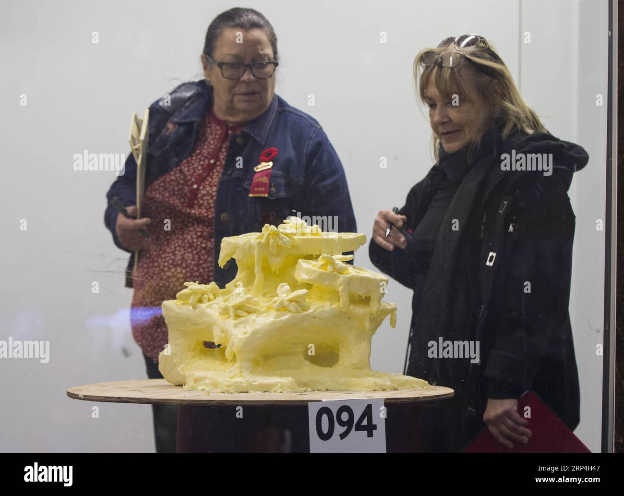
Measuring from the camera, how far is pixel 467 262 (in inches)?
100

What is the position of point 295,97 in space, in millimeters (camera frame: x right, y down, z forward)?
(-56, -512, 2629)

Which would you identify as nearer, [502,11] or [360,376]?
[360,376]

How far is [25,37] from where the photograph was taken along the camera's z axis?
2613 millimetres

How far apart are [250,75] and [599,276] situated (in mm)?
1352

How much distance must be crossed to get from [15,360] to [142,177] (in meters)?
0.74

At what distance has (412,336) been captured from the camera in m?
2.58

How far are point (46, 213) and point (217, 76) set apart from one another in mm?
742

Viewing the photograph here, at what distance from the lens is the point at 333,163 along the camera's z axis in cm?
262

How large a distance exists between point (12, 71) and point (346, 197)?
121cm

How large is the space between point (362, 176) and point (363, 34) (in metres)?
0.49

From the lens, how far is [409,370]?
8.41 ft

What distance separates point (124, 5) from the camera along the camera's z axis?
2.63 metres

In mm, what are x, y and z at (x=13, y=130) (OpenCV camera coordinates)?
(-1013, -399, 2621)

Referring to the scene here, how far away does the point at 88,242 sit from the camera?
8.60 feet

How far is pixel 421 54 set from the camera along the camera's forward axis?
8.59ft

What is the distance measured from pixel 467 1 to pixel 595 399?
1400mm

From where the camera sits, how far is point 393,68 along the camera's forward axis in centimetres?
262

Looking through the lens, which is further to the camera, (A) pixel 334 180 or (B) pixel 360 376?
(A) pixel 334 180

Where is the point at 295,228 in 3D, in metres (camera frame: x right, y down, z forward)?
(-0.05, -0.06, 2.36)
